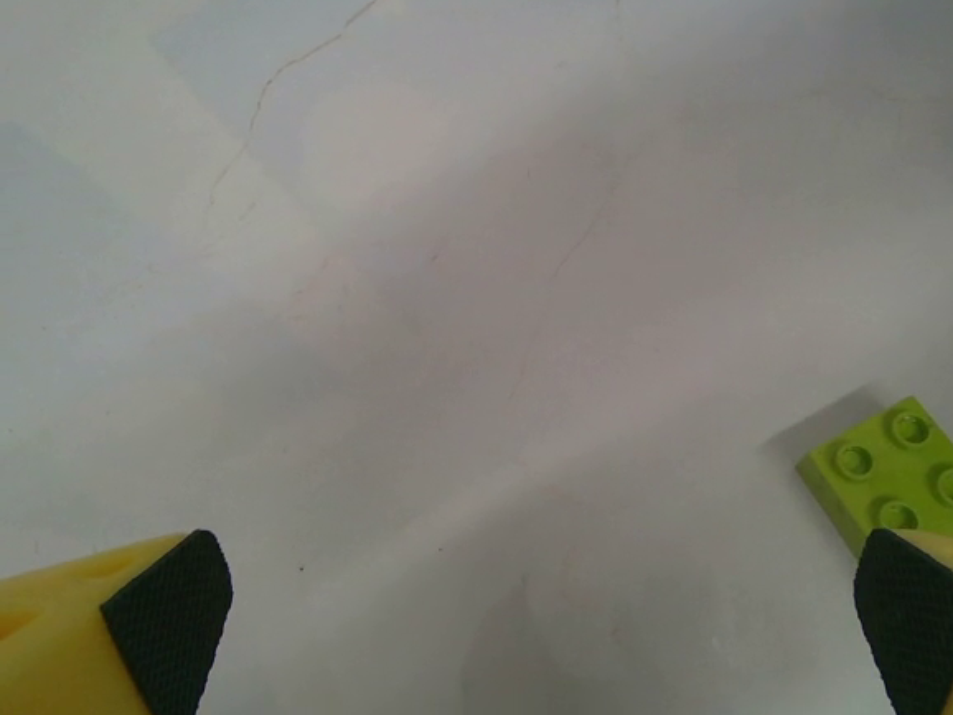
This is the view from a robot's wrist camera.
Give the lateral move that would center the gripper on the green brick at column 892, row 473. Right 0.087 m.
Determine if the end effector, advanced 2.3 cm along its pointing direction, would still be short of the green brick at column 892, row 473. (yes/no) Yes.
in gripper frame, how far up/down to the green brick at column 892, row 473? Down 0.030 m.
